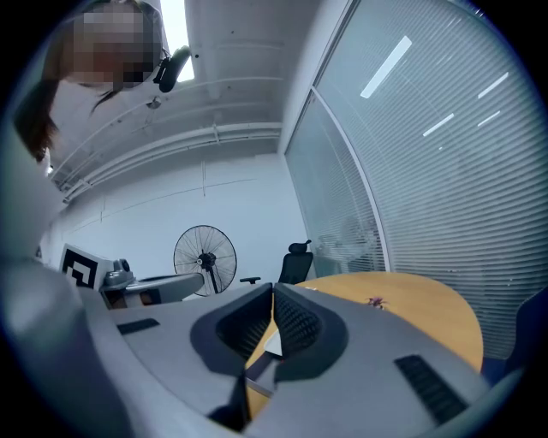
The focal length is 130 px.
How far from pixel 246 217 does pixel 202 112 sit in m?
2.117

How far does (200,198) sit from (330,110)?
195.4cm

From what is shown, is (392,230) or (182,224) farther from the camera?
(182,224)

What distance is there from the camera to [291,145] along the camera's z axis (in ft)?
5.323

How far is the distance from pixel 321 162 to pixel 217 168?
1.664 metres

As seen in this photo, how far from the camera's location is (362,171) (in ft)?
2.338

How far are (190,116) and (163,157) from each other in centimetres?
92.1

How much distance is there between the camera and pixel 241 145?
2119 millimetres

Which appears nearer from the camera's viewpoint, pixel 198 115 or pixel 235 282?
pixel 235 282

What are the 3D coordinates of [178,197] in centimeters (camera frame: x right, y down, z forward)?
(-156.1, -36.7, 174.5)

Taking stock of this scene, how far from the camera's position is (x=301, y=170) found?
1.521 m

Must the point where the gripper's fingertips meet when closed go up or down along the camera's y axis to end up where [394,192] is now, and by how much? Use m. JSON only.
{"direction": "up", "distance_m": 0.204}

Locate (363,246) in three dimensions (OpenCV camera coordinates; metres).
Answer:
(0.645, 0.198, 0.841)

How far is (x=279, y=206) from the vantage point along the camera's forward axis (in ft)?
6.288

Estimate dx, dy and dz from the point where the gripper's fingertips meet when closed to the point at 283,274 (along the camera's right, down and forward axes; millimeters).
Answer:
(96, 612, 1405)

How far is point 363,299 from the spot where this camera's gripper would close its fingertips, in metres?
0.641

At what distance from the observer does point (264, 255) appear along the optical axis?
174.2 cm

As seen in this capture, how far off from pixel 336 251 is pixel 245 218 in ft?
4.158

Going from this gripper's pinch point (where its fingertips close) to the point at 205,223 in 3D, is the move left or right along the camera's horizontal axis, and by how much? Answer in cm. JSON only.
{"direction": "left", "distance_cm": 101.9}

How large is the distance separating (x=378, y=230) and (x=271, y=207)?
4.720ft

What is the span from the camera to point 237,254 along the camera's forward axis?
170.5cm

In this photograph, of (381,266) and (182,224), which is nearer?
(381,266)

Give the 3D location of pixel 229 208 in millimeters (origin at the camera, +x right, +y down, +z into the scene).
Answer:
(-700, -175, 1826)

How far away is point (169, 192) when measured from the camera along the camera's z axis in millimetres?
1737

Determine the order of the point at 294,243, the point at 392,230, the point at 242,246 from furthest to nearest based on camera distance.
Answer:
the point at 242,246 > the point at 294,243 > the point at 392,230

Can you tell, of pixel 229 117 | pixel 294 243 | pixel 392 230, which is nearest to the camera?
pixel 392 230

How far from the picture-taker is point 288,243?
180.8 cm
